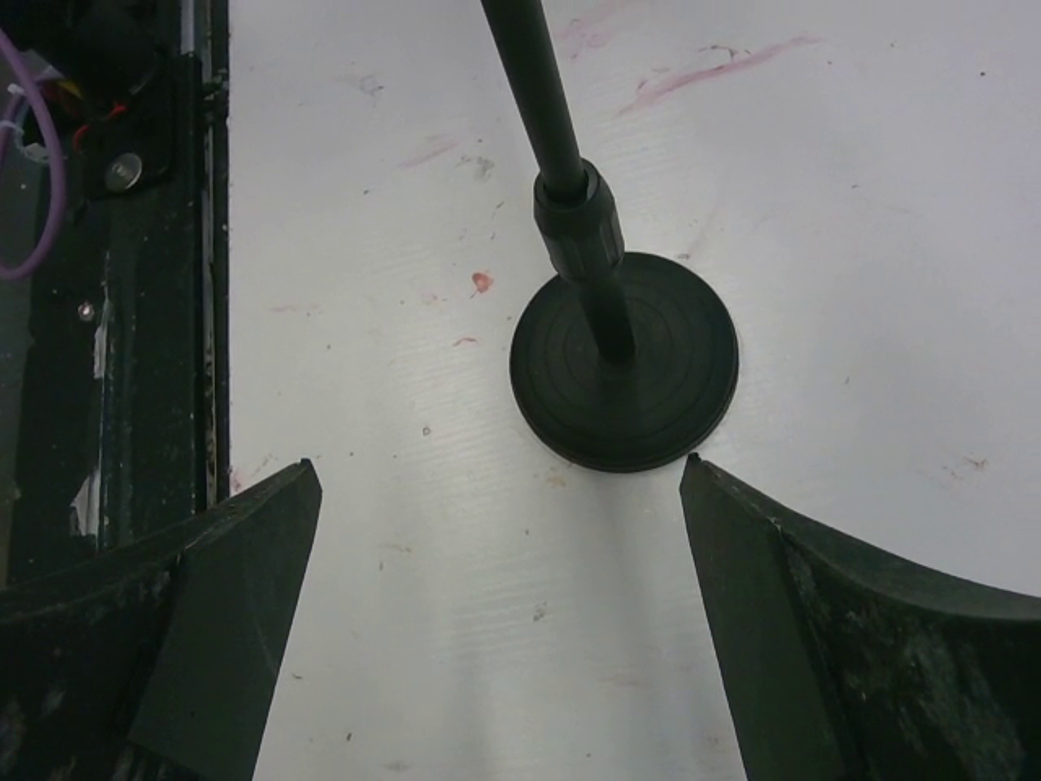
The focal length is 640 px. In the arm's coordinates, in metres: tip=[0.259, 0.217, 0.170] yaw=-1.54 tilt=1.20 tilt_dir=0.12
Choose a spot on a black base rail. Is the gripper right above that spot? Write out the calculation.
Black base rail: pixel (98, 244)
Going straight down, the gripper lands at: (586, 542)
Gap right in the picture ≈ -0.319 m
Gap up in the picture ≈ 0.203 m
Picture right, in the arm's axes = (cos(yaw), sin(yaw)) = (cos(-1.54), sin(-1.54)) = (0.031, -1.000)
Picture up, in the arm's axes = (-sin(yaw), cos(yaw)) = (1.000, 0.031)
Move = gap right × picture right + gap up × picture up = -0.319 × (0.031, -1.000) + 0.203 × (1.000, 0.031) = (0.193, 0.325) m
Goal = tip + move = (0.259, 0.217) + (0.193, 0.325) = (0.452, 0.542) m
Length of the move = √(0.193² + 0.325²) = 0.378 m
Lined up (within 0.02 m)? 0.378 ≥ 0.02, so no
